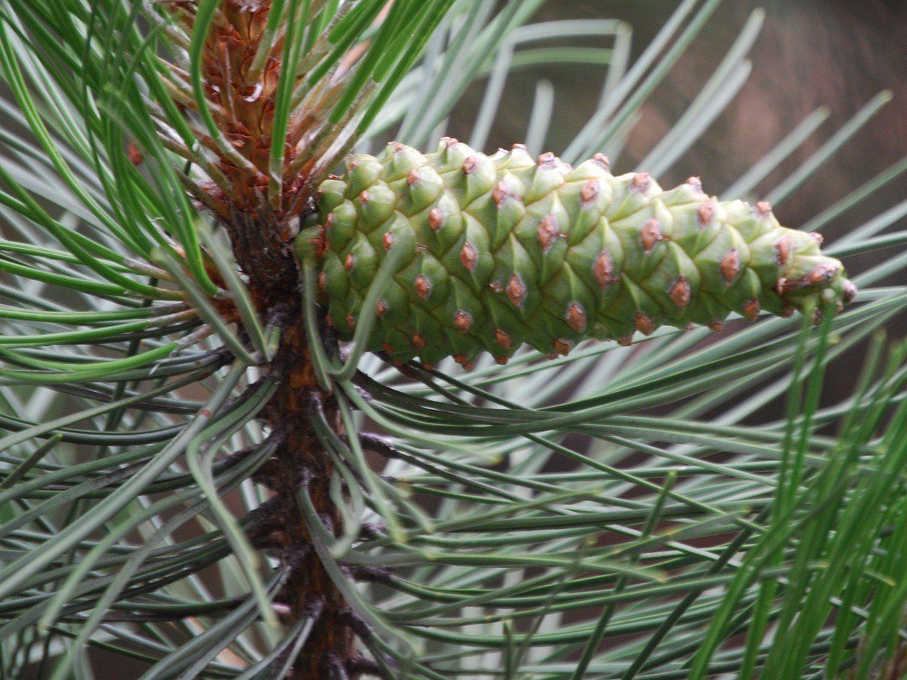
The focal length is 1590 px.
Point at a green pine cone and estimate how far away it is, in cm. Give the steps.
Location: (546, 255)
Opposite edges: (298, 245), (841, 269)
Span in the image = sqrt((841 - 298)**2 + (269 - 245)**2) = 544 px
Actual span ~ 10.0 cm
Distance from the camera = focal length * actual span / span in the image = 1590 * 10.0 / 544 = 29.2 cm
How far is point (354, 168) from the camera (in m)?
0.302
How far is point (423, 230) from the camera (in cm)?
29.2
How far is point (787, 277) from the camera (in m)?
0.288
